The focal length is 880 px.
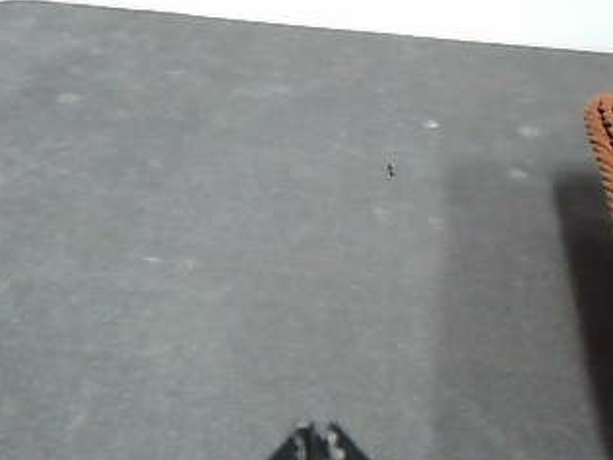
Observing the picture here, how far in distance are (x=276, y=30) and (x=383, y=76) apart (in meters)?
0.13

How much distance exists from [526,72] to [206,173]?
31.0 cm

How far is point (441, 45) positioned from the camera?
2.373 feet

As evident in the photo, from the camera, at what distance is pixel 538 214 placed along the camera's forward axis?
1.534 ft

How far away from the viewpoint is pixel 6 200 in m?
0.44

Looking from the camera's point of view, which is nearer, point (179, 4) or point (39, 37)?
point (39, 37)

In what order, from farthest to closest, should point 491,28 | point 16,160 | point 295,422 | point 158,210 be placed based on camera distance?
point 491,28 > point 16,160 > point 158,210 > point 295,422

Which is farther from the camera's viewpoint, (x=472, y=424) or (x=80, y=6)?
(x=80, y=6)

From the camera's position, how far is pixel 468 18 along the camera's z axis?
0.72 meters

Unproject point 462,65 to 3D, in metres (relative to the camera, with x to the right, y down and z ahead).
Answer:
(0.120, -0.127, 0.683)

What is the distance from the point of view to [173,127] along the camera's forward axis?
21.16 inches

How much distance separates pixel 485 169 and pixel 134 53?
11.35 inches

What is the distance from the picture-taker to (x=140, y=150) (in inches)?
19.78

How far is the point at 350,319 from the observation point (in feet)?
1.23

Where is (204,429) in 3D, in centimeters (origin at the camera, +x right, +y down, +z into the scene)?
(-3.6, 7.1, 30.8)

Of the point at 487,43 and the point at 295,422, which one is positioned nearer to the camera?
the point at 295,422

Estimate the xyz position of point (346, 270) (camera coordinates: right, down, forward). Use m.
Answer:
(0.018, 0.019, 0.406)

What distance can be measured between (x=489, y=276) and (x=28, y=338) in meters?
0.21

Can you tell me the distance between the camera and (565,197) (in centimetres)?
48.9

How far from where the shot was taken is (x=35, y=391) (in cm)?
31.9

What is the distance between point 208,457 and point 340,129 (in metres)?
0.30

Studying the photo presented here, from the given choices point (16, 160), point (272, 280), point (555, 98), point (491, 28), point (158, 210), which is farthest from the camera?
point (491, 28)

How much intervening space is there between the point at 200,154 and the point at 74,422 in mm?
229
